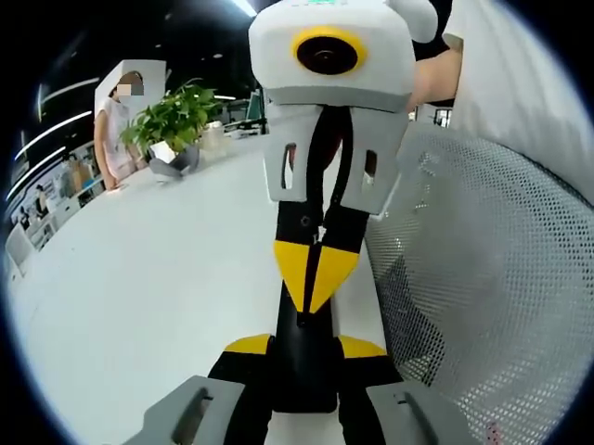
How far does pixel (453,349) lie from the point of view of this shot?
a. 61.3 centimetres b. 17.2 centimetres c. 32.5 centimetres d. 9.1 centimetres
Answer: d. 9.1 centimetres
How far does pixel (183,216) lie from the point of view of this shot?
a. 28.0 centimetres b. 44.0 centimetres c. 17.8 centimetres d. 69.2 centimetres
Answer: a. 28.0 centimetres
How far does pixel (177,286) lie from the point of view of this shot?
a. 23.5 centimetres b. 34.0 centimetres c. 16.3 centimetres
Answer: c. 16.3 centimetres
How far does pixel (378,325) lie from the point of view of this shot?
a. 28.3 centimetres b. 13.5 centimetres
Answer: b. 13.5 centimetres
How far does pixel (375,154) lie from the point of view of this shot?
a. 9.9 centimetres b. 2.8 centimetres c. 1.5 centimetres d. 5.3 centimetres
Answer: a. 9.9 centimetres
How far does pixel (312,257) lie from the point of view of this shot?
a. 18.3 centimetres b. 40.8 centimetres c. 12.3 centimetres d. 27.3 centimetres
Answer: c. 12.3 centimetres
